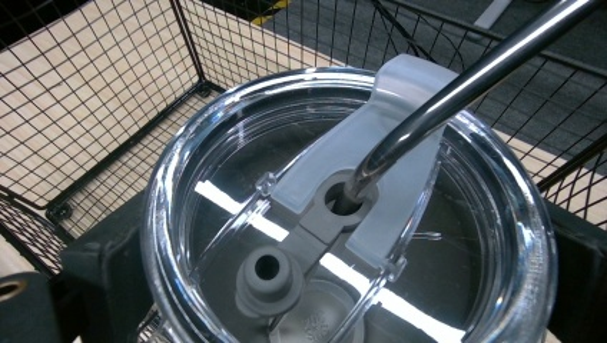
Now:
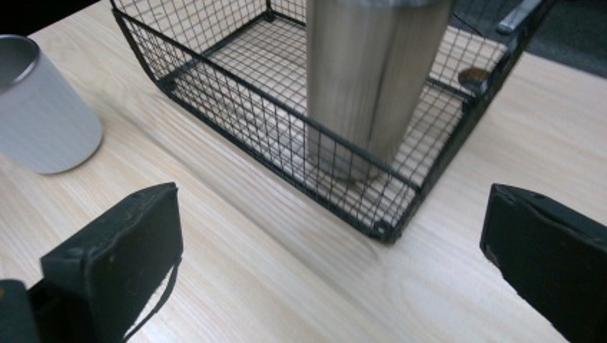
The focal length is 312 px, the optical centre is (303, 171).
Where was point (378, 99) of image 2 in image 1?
out of view
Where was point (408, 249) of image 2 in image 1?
out of view
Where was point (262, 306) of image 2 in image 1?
out of view
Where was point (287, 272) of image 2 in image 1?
out of view
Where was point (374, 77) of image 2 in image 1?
out of view
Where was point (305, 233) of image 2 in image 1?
out of view
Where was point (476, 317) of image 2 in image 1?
out of view
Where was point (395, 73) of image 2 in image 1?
out of view
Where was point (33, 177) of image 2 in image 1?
out of view
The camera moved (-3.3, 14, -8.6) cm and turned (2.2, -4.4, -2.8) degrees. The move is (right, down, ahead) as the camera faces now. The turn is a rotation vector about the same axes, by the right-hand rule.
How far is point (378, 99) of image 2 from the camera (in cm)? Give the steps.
Match in image 1: out of view, so can't triangulate
Depth ≈ 20.1 cm
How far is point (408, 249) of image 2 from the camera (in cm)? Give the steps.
Match in image 1: out of view, so can't triangulate
Depth ≈ 25.6 cm
